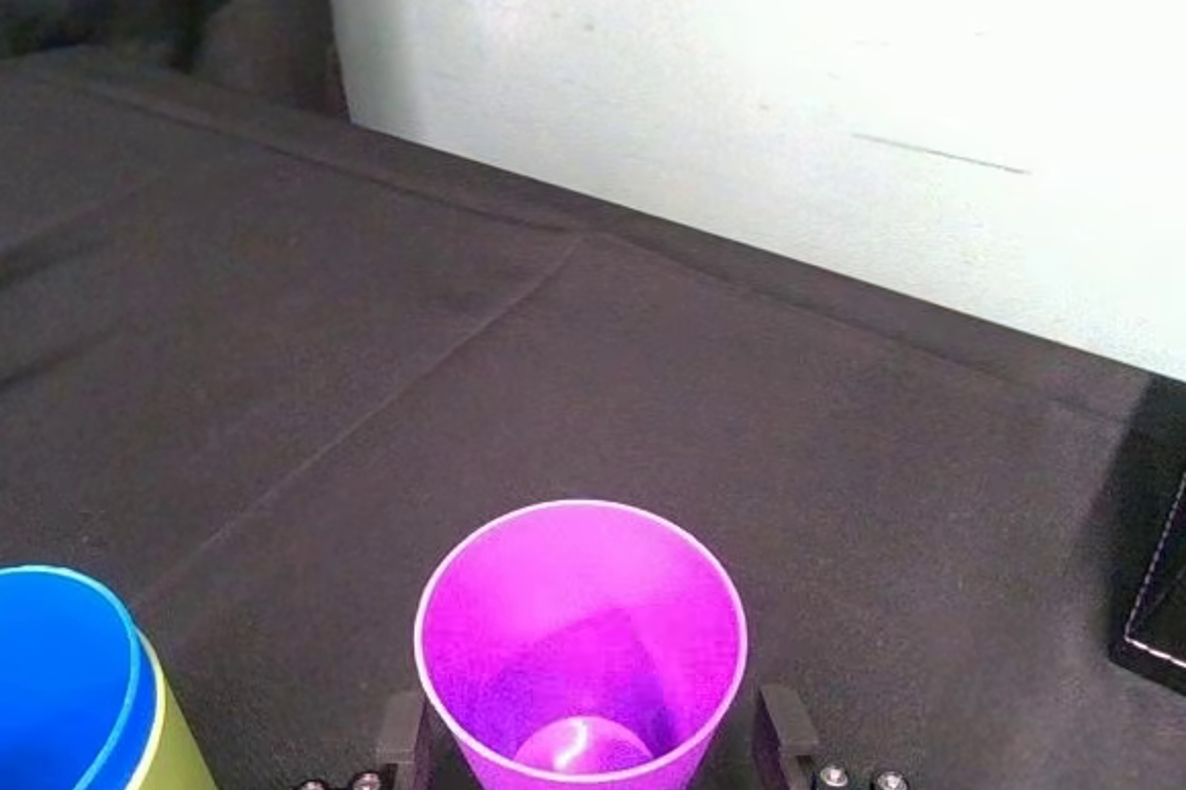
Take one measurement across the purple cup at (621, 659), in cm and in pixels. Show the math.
Real span ≈ 6.1 cm
Endpoints: (463, 753), (735, 592)
Apparent span = √((735 − 463)² + (753 − 592)²) = 316 px
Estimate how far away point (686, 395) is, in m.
0.326
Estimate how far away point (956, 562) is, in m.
0.261
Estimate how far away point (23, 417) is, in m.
0.338
